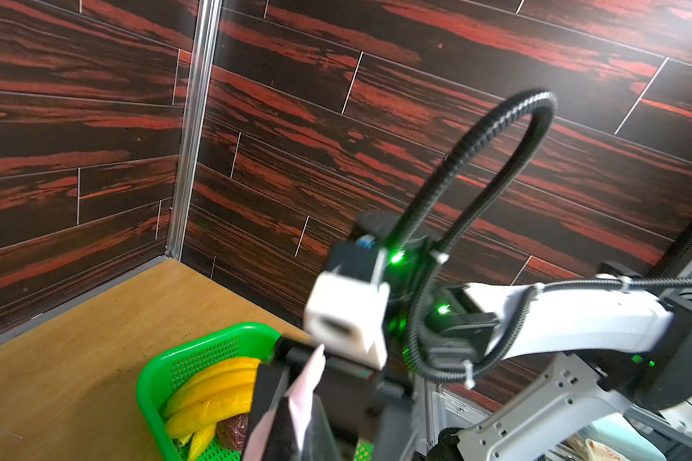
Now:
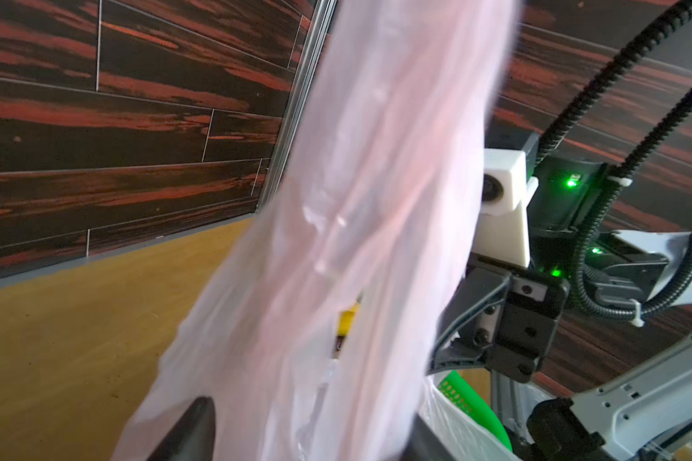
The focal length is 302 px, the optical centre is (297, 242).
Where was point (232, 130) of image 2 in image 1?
[113, 182]
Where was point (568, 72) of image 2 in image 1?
[438, 108]
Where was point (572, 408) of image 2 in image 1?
[458, 446]
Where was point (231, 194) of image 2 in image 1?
[127, 245]
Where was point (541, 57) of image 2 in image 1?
[413, 94]
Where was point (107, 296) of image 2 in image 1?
out of view
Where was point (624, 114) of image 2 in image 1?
[486, 147]
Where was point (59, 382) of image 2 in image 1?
out of view
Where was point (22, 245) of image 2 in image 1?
out of view
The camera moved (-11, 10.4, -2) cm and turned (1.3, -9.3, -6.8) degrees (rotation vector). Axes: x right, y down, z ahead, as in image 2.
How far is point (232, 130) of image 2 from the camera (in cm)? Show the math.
Match in image 1: (113, 182)
Lens distortion: small
Corrected for the turn = (113, 182) rotated by (-1.3, 9.3, 6.8) degrees = (182, 177)
Shift in x = 182 - 232 = -50 px
Pixels from centre = 182 - 297 = -115 px
Depth = (focal length * move right - pixels from centre * move ahead) / shift = (302 * (-11) - (-115) * (-2)) / (-50) = (-3322 - 230) / (-50) = -3552 / (-50) = 71.0 cm
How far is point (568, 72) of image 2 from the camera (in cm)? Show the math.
Match in image 1: (438, 108)
Lens distortion: small, but non-square pixels can throw off triangulation
Estimated depth: about 54.8 cm
